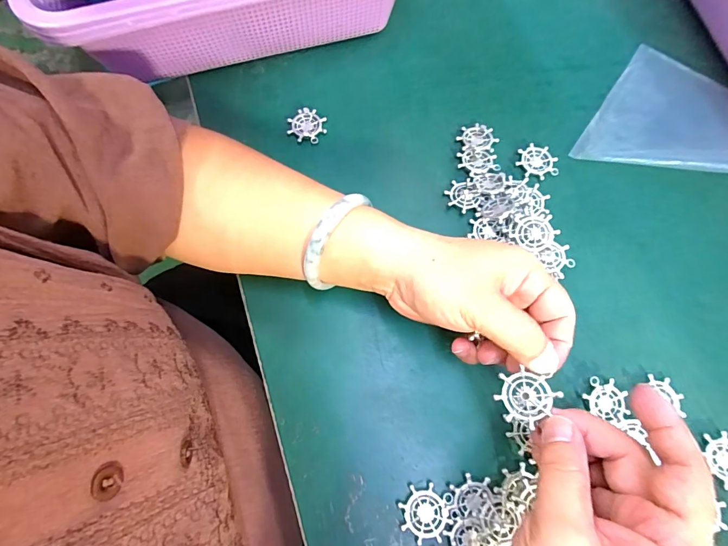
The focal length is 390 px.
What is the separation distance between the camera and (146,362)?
195 millimetres

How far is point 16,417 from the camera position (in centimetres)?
14.0

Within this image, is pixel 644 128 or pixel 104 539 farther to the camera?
pixel 644 128

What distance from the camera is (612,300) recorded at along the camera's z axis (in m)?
0.292

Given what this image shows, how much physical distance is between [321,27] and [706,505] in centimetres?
39.5

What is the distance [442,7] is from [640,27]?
0.194m

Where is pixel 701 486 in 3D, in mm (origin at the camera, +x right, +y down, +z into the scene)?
(138, 87, 159)

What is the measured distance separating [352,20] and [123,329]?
0.310m

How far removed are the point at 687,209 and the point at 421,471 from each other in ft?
0.971

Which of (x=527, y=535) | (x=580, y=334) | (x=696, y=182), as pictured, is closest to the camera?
(x=527, y=535)

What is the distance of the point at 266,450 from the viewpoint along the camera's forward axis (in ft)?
0.987

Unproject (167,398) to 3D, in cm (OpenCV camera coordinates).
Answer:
(-9.9, 6.3, 19.6)

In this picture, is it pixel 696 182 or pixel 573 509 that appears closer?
pixel 573 509

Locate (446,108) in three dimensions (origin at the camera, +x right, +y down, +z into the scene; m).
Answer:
(0.075, -0.149, 0.353)

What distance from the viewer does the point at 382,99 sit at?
1.141 ft

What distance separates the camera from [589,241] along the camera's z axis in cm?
30.7

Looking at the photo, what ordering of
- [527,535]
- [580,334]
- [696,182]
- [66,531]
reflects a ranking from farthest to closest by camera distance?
[696,182], [580,334], [527,535], [66,531]

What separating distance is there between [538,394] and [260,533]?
0.205 metres

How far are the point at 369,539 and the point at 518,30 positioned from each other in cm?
45.4

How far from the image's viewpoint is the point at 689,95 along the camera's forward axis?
0.343 metres

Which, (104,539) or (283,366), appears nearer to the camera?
(104,539)

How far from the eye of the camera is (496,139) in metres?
0.331

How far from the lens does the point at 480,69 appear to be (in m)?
0.366
